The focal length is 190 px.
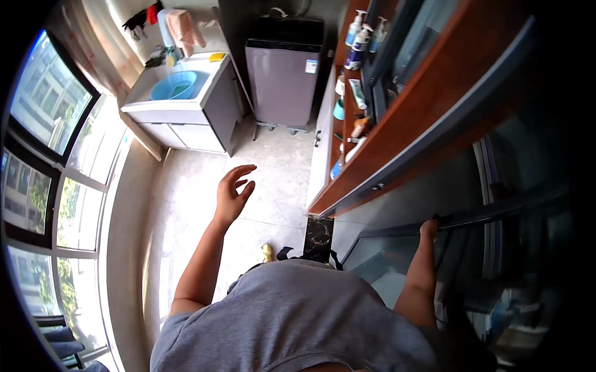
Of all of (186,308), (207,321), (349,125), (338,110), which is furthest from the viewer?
(338,110)

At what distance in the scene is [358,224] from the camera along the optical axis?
148.5 cm

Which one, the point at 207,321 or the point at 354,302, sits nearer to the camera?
the point at 207,321

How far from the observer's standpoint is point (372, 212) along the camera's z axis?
1.50 m

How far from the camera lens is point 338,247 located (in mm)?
1407

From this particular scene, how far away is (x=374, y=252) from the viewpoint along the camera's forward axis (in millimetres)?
1460

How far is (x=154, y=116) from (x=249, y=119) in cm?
94.5

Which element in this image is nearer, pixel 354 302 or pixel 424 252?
pixel 354 302

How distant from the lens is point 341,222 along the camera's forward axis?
1.51 meters

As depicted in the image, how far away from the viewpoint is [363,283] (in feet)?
0.99

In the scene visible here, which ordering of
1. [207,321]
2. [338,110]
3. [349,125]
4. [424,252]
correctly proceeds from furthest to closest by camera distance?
[338,110]
[349,125]
[424,252]
[207,321]

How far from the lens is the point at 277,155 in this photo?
1.68m

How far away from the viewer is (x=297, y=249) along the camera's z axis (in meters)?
1.40

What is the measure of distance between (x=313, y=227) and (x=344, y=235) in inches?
10.49

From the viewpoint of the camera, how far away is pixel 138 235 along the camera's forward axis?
1.18m

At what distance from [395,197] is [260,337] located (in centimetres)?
161.5

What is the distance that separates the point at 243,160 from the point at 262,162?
174 millimetres

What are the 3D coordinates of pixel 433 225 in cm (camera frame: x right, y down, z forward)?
(48.5, 14.5, 52.7)

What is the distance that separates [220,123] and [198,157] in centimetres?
54.5

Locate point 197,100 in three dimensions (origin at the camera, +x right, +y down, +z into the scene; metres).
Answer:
(-0.538, -0.467, 0.890)

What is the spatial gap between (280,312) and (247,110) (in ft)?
6.07

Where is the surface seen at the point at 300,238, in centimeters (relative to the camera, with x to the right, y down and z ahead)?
(4.5, 42.6, 146.1)
